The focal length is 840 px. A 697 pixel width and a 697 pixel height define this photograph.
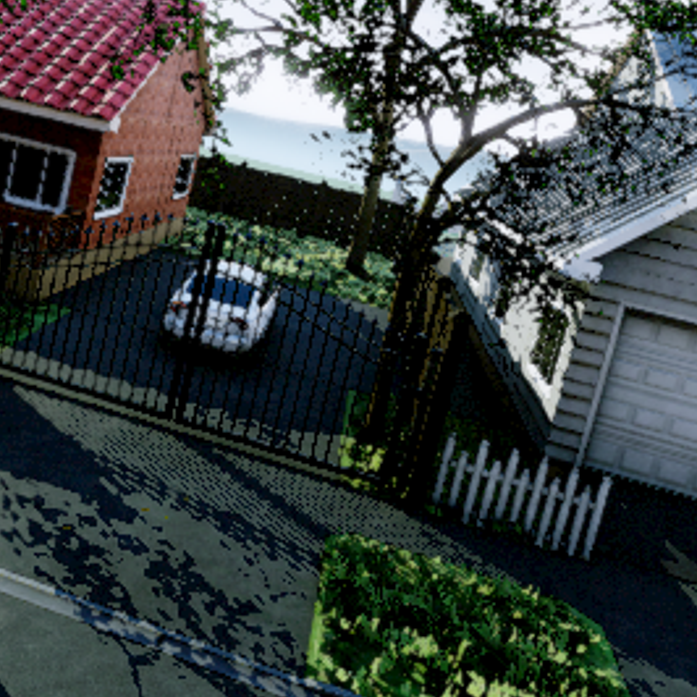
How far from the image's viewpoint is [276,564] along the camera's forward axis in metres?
9.53

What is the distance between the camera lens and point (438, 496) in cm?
1199

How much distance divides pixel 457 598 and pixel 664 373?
5301mm

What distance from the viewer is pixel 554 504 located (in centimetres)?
1194

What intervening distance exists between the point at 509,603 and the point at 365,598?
178 centimetres

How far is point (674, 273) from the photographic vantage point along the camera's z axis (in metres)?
13.0

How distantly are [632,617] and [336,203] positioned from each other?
24750 millimetres

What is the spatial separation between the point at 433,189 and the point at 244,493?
5450 mm

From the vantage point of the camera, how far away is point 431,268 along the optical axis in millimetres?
17227

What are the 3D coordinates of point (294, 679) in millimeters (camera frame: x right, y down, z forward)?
(-576, 2785, 8014)

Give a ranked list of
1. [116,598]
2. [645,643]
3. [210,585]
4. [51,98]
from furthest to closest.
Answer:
[51,98] → [645,643] → [210,585] → [116,598]

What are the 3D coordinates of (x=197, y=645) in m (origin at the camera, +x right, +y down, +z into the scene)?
(-1.43, 2.57, 7.97)

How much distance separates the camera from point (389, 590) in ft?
31.8

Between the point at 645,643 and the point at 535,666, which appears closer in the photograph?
the point at 535,666

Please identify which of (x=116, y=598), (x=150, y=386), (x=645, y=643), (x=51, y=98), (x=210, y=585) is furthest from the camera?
(x=51, y=98)

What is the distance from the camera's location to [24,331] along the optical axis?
13.8 meters

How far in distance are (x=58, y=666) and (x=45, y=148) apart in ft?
40.1

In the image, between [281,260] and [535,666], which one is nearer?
[535,666]

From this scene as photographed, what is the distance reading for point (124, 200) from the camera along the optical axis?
19.3 meters

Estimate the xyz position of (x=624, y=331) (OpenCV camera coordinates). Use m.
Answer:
(3.83, -0.41, 13.36)

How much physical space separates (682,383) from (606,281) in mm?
1806

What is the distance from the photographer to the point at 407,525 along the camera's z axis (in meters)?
11.4

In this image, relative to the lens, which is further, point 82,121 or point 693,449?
point 82,121
